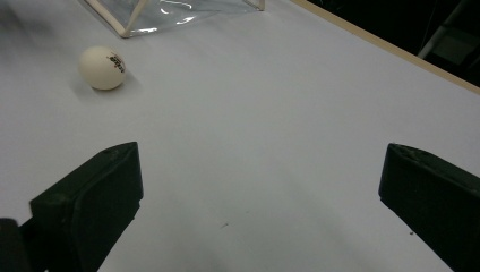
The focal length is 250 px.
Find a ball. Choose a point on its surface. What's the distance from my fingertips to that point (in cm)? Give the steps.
Where the fingertips would meet: pixel (259, 150), depth ≈ 11.2 cm
Ball: pixel (102, 67), depth ≈ 21.5 cm
Forward = object depth - fingertip depth = 21.5 - 11.2 = 10.3 cm
Right of the fingertips ≈ -12.9 cm
Down from the fingertips ≈ -6.6 cm
Straight-line distance = √(forward² + right² + down²) = √(10.3² + (-12.9)² + (-6.6)²) = 17.8 cm
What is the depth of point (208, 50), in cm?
31.1
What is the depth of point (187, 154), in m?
0.201
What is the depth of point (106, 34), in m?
0.304
